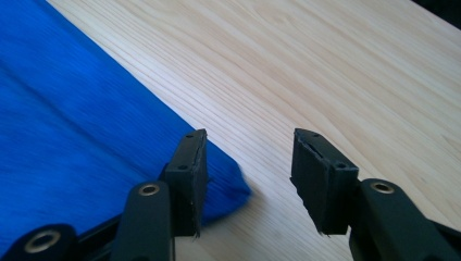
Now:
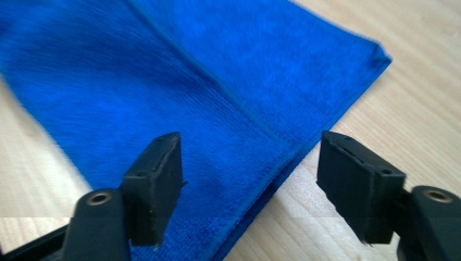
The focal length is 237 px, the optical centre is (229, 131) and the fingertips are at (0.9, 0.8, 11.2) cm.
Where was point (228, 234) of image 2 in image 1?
out of view
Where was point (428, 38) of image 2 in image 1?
[262, 27]
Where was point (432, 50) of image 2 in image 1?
[265, 39]
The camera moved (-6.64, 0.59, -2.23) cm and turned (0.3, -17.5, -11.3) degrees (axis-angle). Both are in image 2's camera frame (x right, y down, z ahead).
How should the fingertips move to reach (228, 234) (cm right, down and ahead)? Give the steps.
In image 1: out of view, so can't triangulate
Depth: about 9.9 cm
Right of the camera = (x - centre x) * depth / focal length = (228 - 229) * 9.9 / 237 = 0.0 cm
Down from the camera = (y - centre y) * depth / focal length = (234 - 131) * 9.9 / 237 = 4.3 cm
From the fingertips = (right, down, depth) - fingertips = (0.0, 4.3, 9.9) - (0.9, 0.8, 11.2) = (-0.9, 3.5, -1.3) cm
If I closed now, would that point be between the fingertips? no
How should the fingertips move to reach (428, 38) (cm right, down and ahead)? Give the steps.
In image 1: (262, 27)
Lens distortion: small
Without the rotation = (262, 27) rotated by (-0.3, 17.5, 11.3) degrees = (364, 34)
Parallax in x = 364 - 428 = -64 px
Pixels from centre = 364 - 229 = 135 px
Depth = (focal length * move right - pixels from centre * move ahead) / parallax = (237 * (-6.64) - 135 * (-2.23)) / (-64) = (-1573.68 - (-301.05)) / (-64) = -1272.63 / (-64) = 19.9 cm
Right of the camera: about 17.0 cm
Down from the camera: about -7.8 cm
From the fingertips = (right, down, depth) - fingertips = (17.0, -7.8, 19.9) - (0.9, 0.8, 11.2) = (16.1, -8.6, 8.7) cm
If I closed now, would that point be between the fingertips? no
